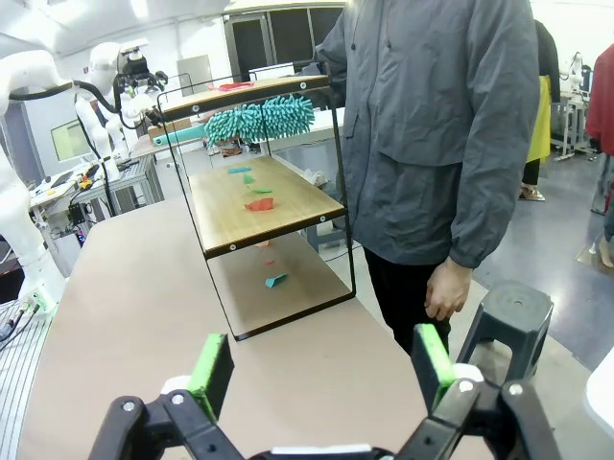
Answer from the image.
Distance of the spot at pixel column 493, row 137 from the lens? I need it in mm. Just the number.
446
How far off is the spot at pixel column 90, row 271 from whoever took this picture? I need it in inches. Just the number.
30.2
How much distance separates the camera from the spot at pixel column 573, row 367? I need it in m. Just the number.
1.059
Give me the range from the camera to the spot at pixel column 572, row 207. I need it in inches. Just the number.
87.6
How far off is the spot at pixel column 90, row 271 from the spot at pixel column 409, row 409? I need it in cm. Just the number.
80.1
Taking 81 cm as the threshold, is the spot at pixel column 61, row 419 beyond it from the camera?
no
